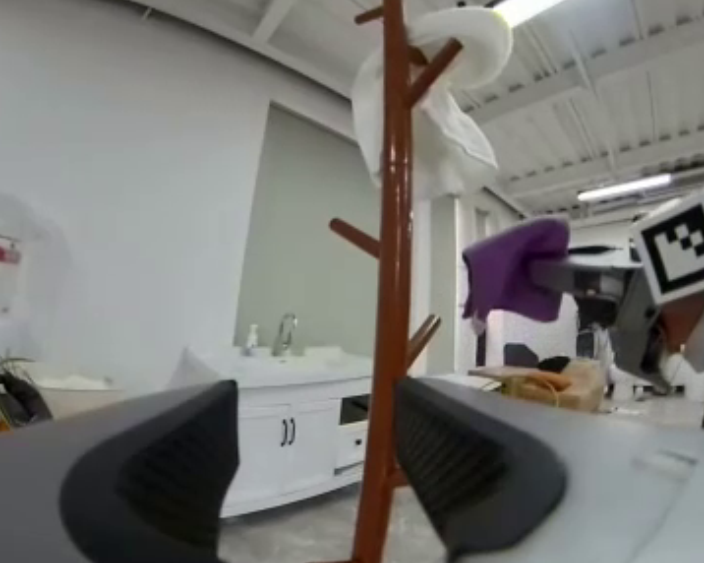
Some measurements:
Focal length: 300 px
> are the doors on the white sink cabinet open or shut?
shut
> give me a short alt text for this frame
Gripper view of a reddish-brown coat rack in front of a white vanity, with a purple cloth held up at the right.
> Between the spot at 358,445 and the spot at 115,315, how far is it? (in meters)
about 1.38 meters
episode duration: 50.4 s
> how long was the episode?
50.4 s
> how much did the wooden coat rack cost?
Can't tell the price of the coat rack from a photo.
> Compute the depth of the white garment at 431,115 in camera coordinates. (in meters)
about 0.30 meters
> How far off is the spot at 400,437 from the spot at 250,227? (in meters)
about 1.68 meters
> Please give distance of the spot at 132,99 from the white garment at 431,115. (in meters)
about 1.72 meters
